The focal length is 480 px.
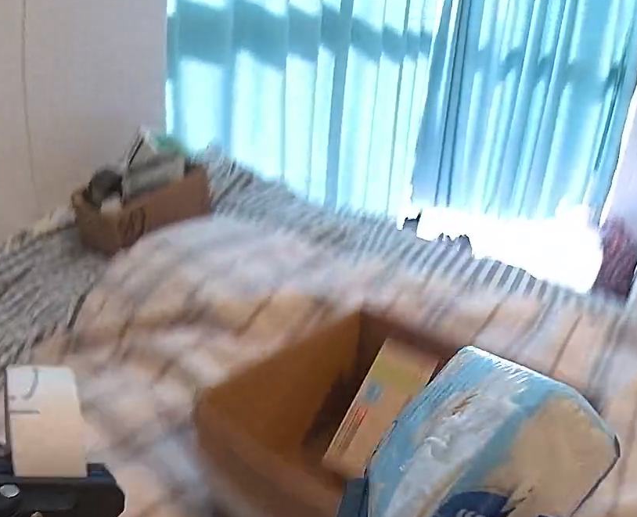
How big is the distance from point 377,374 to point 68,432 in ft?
0.836

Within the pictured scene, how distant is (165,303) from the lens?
0.495 m

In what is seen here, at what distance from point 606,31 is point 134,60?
6.456 feet

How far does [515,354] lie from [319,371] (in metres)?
0.216

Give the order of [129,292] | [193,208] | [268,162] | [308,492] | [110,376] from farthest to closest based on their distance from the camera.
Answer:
[268,162] > [193,208] > [129,292] > [110,376] > [308,492]

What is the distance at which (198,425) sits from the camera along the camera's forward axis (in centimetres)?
28.2

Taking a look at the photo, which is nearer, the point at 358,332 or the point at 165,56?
the point at 358,332

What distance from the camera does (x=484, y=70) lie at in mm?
2149

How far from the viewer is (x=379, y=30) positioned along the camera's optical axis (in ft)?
5.507

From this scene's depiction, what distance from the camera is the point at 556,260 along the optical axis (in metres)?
1.583

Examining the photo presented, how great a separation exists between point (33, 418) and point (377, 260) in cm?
54.5

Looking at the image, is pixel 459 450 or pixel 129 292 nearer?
pixel 459 450

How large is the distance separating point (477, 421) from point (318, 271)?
55.3cm

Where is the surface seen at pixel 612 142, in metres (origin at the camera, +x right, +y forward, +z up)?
(1.313, 1.917, 0.615)

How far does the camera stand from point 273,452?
36.5cm

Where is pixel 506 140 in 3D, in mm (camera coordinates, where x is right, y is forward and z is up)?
(891, 2222, 620)

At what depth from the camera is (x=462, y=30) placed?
2.105 meters

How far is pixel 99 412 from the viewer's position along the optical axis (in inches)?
13.42

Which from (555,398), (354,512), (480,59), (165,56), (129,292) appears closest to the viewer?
(555,398)

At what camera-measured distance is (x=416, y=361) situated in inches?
13.96

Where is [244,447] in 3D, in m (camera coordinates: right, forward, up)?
(-0.044, 0.252, -0.102)

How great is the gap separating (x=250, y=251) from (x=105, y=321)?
22.1cm

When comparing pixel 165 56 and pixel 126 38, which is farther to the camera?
pixel 165 56
